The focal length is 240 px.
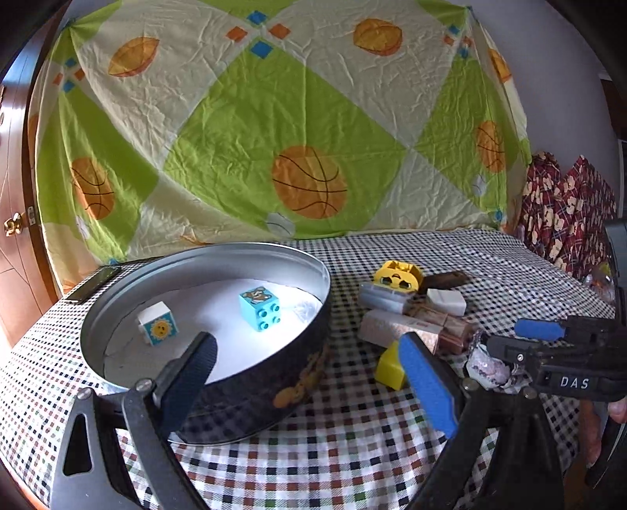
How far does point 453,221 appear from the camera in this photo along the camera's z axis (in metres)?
0.554

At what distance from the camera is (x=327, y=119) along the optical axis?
41.8cm

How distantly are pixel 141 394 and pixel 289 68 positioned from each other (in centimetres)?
53.8

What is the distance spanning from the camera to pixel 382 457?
0.390 ft

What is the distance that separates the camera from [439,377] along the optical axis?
7.3 centimetres

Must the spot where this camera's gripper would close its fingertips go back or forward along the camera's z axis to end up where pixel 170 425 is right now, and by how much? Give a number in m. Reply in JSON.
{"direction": "back", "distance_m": 0.069}

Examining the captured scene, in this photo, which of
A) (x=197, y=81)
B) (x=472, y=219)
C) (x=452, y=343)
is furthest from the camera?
(x=472, y=219)

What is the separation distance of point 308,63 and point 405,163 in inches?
12.18

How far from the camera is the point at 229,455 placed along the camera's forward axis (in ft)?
0.407

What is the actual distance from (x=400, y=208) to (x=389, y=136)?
6.76 inches

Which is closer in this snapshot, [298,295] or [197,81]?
[298,295]

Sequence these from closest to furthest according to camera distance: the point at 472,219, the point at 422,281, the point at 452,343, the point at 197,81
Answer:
1. the point at 452,343
2. the point at 422,281
3. the point at 197,81
4. the point at 472,219

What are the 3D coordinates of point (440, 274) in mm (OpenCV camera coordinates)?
(205, 10, 327)

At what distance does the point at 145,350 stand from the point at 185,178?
36.1 cm

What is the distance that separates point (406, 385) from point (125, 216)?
1.973 feet

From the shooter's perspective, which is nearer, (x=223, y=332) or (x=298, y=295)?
(x=223, y=332)

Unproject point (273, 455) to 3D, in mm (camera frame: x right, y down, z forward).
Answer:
(-23, 129, 127)

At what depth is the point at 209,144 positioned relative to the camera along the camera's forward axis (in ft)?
1.317

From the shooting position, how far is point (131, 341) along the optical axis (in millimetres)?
219

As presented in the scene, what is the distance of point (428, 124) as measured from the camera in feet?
1.460

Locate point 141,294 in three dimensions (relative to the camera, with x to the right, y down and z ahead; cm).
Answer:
(-23.0, 3.6, 27.6)

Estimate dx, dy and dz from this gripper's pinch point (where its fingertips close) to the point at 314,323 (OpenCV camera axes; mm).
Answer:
(6, 4, 34)

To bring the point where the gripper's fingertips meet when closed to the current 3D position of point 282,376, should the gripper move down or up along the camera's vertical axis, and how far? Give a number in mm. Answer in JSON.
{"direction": "down", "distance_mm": 34}

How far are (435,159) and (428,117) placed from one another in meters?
0.108

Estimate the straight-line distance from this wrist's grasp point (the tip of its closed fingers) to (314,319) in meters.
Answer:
0.033

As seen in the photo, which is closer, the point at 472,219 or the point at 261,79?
the point at 261,79

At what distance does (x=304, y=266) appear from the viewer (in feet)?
0.980
